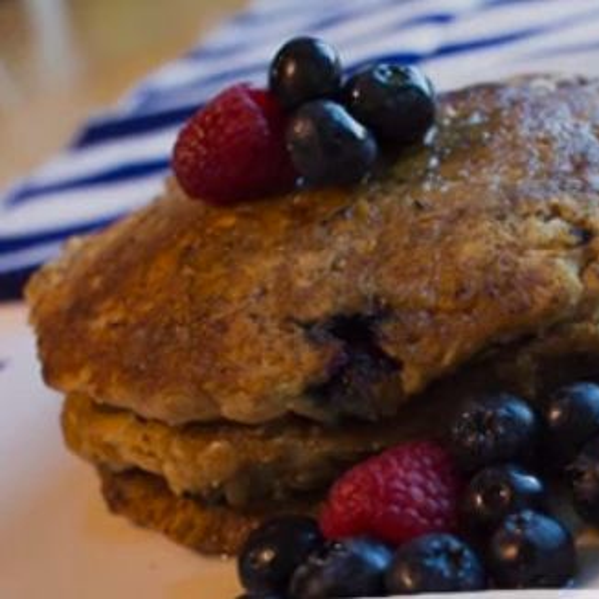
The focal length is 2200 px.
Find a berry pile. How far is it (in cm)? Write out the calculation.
Pixel: (302, 125)
Opposite edges: (173, 164), (432, 87)
Apparent size = sqrt((432 - 173)^2 + (164 - 87)^2) = 270 px
Actual size: about 4.0 cm
Depth = focal length * actual size / apparent size = 2200 * 4.0 / 270 = 32.6 cm
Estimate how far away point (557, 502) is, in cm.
29.6
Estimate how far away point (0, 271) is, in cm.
41.3
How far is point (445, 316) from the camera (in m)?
0.300
